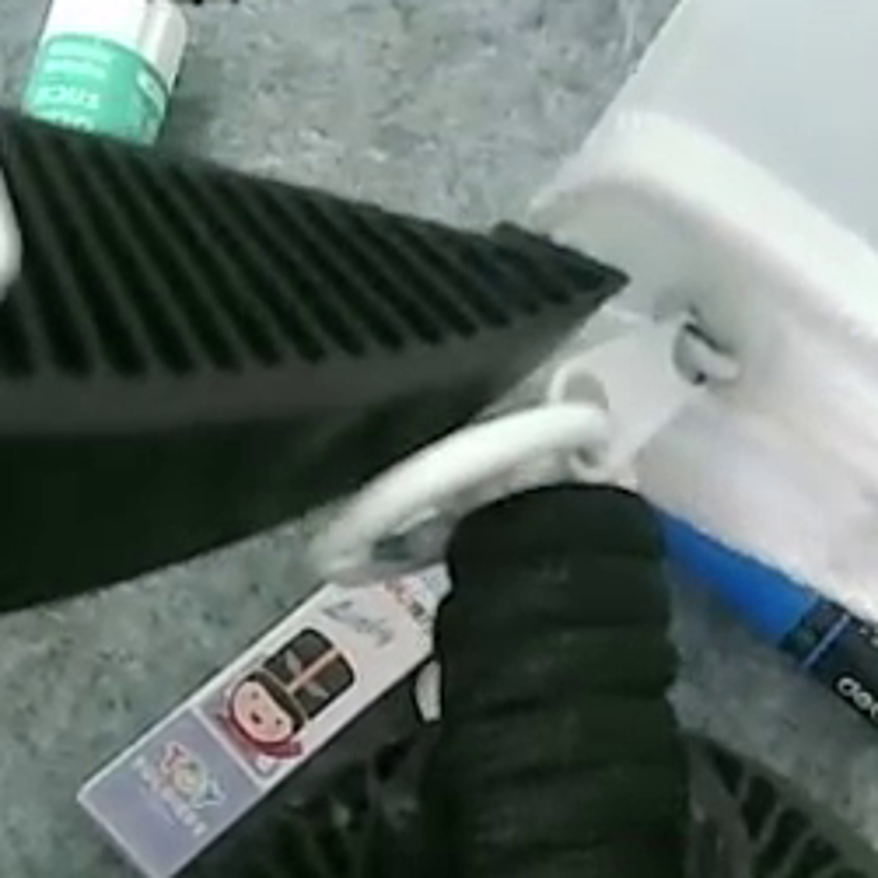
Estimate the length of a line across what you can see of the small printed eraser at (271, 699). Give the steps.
Physical size: about 1.7 cm
Opposite edges: (238, 659), (316, 753)
Size in pixels = sqrt((316 - 238)^2 + (753 - 659)^2) = 122 px
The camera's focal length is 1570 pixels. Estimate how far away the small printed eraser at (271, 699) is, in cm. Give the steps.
Depth = focal length * physical size / size in pixels = 1570 * 1.7 / 122 = 21.9 cm
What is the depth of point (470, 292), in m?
0.113
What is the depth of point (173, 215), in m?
0.093
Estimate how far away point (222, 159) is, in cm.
25.3
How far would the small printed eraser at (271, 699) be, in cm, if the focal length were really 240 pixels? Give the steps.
Depth = focal length * physical size / size in pixels = 240 * 1.7 / 122 = 3.3 cm
